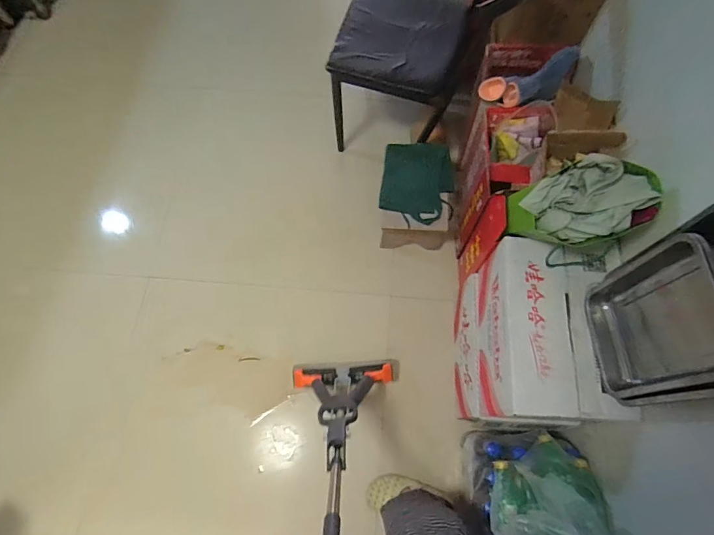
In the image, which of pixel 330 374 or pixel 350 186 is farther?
pixel 350 186

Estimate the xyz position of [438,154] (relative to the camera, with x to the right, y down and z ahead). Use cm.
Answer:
(24.3, -33.3, 120.5)

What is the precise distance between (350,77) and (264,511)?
1.196 metres

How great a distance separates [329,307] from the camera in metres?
1.300

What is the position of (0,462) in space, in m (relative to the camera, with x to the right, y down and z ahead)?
(-1.039, 0.572, 1.264)

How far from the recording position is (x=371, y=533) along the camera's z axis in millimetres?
1078

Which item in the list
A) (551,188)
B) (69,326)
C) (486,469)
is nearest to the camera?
(551,188)

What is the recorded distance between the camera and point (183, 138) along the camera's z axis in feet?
5.325

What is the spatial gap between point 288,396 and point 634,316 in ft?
3.006

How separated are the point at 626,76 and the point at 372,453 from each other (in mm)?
1127

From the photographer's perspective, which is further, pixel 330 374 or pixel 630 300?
pixel 330 374

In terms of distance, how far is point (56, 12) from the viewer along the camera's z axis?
1641 mm

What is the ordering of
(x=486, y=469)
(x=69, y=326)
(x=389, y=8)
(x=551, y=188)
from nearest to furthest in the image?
(x=551, y=188) → (x=486, y=469) → (x=389, y=8) → (x=69, y=326)

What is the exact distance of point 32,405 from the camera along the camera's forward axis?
131.1 centimetres

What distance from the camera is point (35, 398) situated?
1.316 metres

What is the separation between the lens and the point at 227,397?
1256 mm

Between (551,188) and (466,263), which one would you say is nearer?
(551,188)

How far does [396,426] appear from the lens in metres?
1.189

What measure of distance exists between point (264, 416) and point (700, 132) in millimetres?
1206

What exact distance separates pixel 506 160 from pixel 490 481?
2.598ft

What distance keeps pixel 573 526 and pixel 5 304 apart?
167.3 cm

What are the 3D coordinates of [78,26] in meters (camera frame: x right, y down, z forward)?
(-1.053, -0.916, 1.621)

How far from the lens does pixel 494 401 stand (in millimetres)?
889
